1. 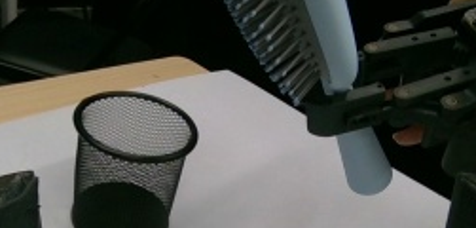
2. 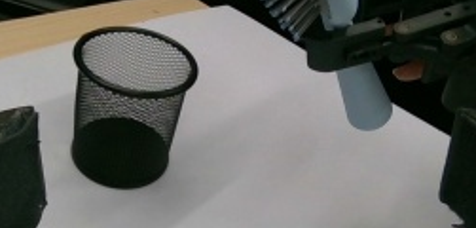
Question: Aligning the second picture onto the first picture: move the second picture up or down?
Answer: down

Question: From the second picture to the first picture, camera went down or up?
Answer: up

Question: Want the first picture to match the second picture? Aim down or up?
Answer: down

